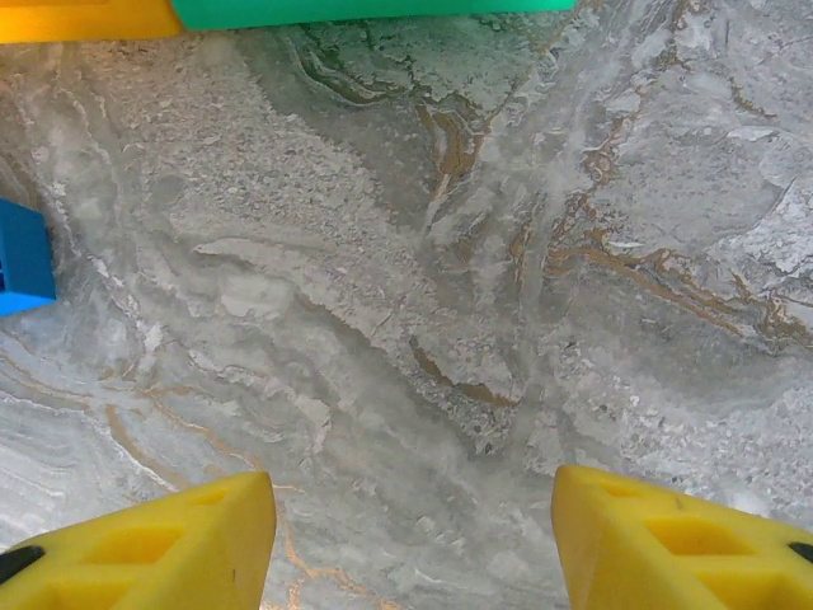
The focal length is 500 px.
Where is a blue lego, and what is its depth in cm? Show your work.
Pixel: (27, 276)
Opposite edges: (27, 209), (27, 309)
Apparent span = 309 - 209 = 100 px
Real span ≈ 3.4 cm
Distance = focal length * real span / apparent span = 500 * 3.4 / 100 = 17.0 cm
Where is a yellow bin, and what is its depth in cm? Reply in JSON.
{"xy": [46, 26], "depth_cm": 15.5}
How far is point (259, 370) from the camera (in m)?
0.164
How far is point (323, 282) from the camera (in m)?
0.167
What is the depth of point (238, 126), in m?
0.175
